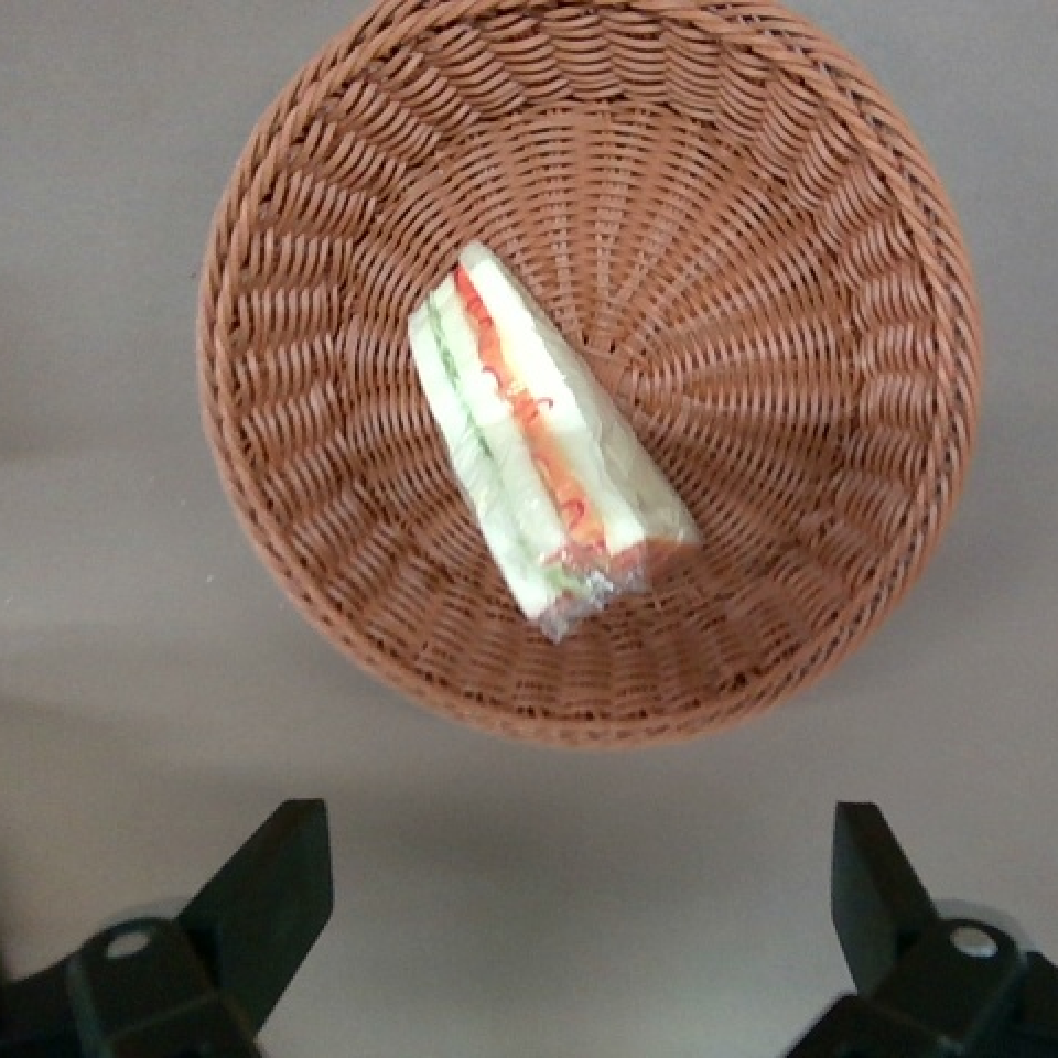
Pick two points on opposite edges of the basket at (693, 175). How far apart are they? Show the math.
Real size ~ 28.8 cm
Opposite edges: (201, 373), (977, 373)
Size in pixels = 977 - 201 = 776 px
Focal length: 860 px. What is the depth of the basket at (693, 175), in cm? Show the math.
Depth = focal length * real size / size in pixels = 860 * 28.8 / 776 = 31.9 cm
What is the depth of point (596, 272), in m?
0.340
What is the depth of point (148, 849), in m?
0.456
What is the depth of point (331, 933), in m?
0.466
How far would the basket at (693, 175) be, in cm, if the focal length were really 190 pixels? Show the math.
Depth = focal length * real size / size in pixels = 190 * 28.8 / 776 = 7.1 cm
